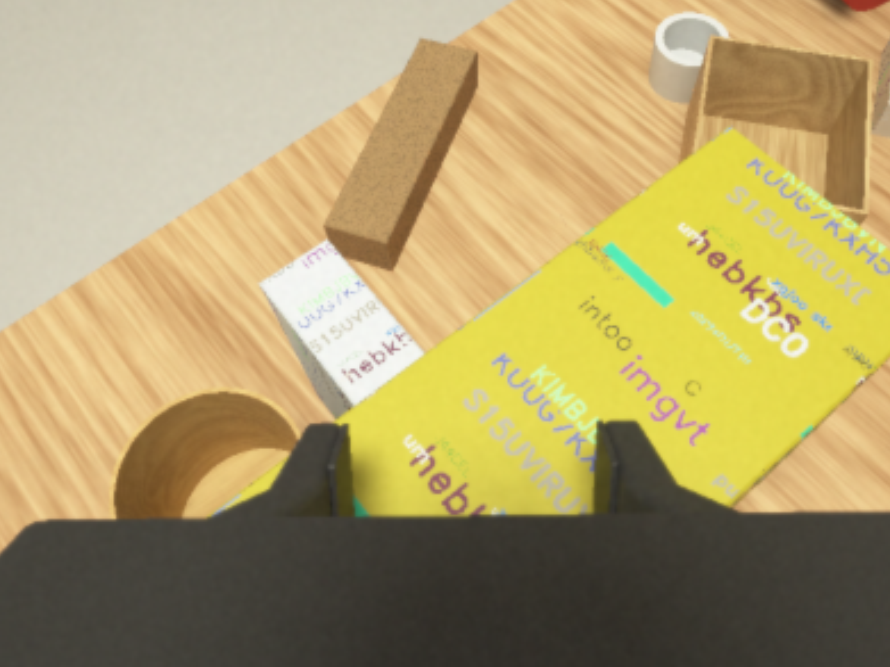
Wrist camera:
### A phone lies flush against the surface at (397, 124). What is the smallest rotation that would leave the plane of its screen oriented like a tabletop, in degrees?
0°

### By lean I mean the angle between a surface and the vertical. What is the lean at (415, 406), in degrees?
90°

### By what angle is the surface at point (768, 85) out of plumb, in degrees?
0°

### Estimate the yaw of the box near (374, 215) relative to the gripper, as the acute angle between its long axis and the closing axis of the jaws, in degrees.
70°

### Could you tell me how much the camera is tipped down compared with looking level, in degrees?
63°

